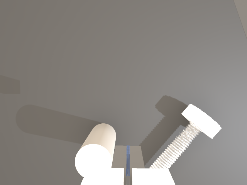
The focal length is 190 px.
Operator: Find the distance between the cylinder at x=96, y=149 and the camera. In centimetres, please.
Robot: Seen from the camera, the cylinder at x=96, y=149 lies at a depth of 18.9 cm.
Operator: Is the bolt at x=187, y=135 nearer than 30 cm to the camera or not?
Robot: Yes
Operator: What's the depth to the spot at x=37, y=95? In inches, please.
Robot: From the lens, the spot at x=37, y=95 is about 10.8 in away.
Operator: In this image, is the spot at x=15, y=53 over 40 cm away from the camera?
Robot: No
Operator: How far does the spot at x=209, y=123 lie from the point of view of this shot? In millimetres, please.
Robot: Along the camera's viewing axis, the spot at x=209, y=123 is 230 mm out.
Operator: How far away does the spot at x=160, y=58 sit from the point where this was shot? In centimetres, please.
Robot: The distance between the lens and the spot at x=160, y=58 is 27.1 cm.
